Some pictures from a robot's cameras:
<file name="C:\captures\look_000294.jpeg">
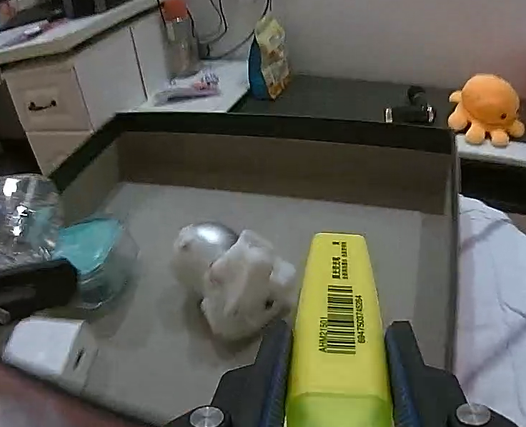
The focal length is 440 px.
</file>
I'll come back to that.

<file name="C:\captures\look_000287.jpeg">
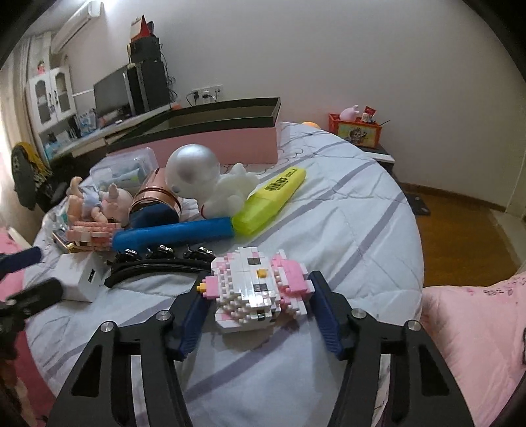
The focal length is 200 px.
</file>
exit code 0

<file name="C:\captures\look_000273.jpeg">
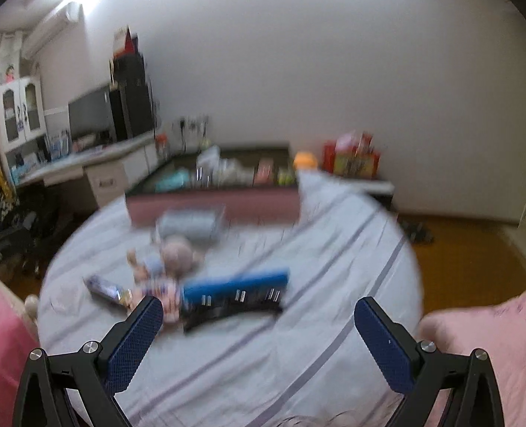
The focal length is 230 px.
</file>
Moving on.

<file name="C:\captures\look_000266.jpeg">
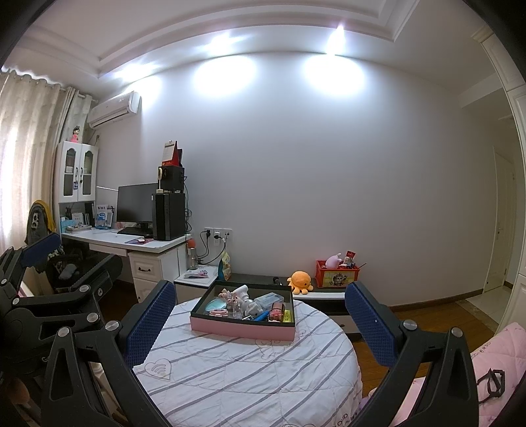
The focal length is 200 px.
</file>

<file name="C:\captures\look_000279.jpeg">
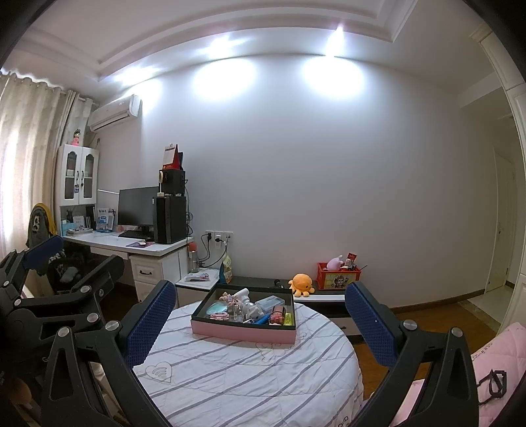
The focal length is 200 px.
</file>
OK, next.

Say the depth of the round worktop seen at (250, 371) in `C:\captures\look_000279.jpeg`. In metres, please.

0.356 m

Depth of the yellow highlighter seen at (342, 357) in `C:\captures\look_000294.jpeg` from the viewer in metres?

0.104 m

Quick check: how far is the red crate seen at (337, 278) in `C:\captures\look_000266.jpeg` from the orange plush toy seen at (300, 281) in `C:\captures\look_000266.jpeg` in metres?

0.300 m

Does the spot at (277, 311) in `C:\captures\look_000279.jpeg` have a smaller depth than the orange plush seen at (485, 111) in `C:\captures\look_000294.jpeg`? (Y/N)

Y

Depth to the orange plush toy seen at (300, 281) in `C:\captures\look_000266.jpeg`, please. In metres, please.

1.384 m

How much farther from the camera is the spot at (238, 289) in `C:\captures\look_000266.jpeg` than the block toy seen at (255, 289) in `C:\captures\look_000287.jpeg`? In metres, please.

0.561 m

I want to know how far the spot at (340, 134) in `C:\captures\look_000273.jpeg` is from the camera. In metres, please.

1.389 m

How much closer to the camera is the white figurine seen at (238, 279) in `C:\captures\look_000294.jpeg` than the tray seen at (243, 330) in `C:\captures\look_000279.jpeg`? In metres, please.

0.255 m

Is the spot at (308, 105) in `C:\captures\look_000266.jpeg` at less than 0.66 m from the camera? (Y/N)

N

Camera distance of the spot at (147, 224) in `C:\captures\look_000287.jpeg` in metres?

0.145 m

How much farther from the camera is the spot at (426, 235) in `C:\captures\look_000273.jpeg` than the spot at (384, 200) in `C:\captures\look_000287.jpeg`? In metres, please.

1.231 m

